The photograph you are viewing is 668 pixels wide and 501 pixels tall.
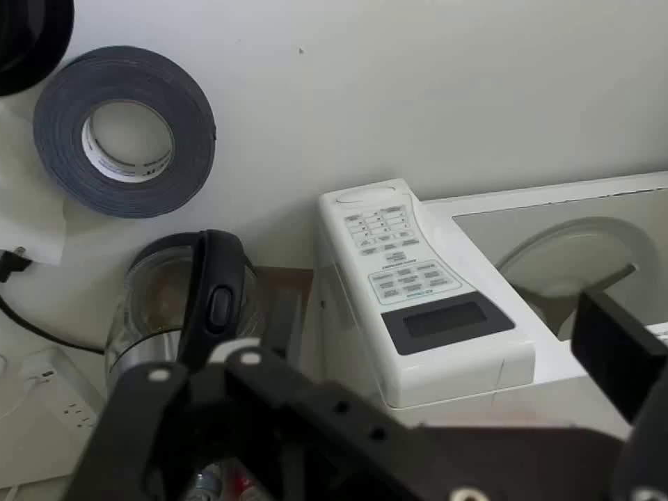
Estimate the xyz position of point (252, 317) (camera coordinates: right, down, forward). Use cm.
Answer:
(-8.4, 6.9, 52.8)

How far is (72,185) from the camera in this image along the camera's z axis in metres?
0.48

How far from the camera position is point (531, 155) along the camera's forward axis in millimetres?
606

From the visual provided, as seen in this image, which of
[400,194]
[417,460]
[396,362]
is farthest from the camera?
[400,194]

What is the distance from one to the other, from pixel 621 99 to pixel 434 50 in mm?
244

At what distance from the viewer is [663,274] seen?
27.45 inches

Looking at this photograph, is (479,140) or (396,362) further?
(479,140)

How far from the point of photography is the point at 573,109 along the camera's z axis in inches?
23.04

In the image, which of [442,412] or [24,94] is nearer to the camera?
[442,412]

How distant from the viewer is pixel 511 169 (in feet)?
2.00

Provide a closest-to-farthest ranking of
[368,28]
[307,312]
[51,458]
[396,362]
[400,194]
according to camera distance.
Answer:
[396,362]
[368,28]
[400,194]
[307,312]
[51,458]

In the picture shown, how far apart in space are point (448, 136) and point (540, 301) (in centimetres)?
26.5

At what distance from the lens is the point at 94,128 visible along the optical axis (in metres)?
0.49

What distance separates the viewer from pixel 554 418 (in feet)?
1.20

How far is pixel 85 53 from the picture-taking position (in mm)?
432

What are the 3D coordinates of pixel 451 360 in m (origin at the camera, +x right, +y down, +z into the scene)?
(0.076, 0.071, 0.329)

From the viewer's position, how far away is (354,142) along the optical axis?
554 millimetres

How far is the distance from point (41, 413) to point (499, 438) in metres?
0.73

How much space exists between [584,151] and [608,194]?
0.06 meters

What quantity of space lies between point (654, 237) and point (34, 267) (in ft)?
2.46

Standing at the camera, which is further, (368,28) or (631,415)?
(368,28)

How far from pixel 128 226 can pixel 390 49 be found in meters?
0.33

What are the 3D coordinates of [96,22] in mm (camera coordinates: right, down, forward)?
(-208, -200, 451)
